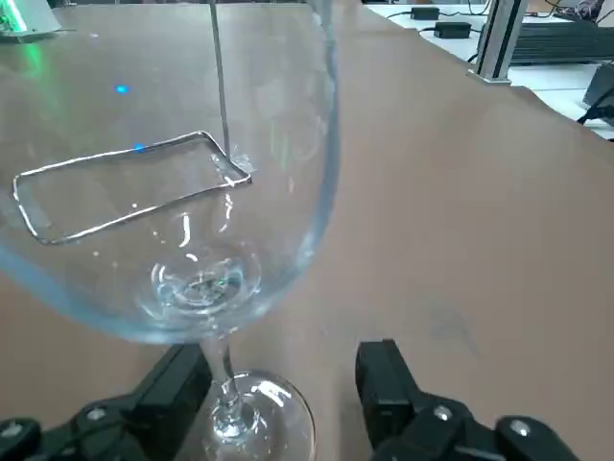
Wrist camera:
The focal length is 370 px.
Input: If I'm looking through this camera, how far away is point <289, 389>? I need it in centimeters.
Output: It's roughly 19.0 centimeters from the lens.
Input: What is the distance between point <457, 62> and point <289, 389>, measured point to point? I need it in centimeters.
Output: Approximately 74.2 centimeters.
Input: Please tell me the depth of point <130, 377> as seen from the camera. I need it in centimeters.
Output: About 19.5 centimeters from the camera.
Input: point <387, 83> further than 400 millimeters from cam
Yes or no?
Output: Yes.
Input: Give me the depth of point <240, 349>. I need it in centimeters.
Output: That's 21.1 centimeters.
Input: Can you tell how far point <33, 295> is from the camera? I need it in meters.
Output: The depth is 0.236 meters.
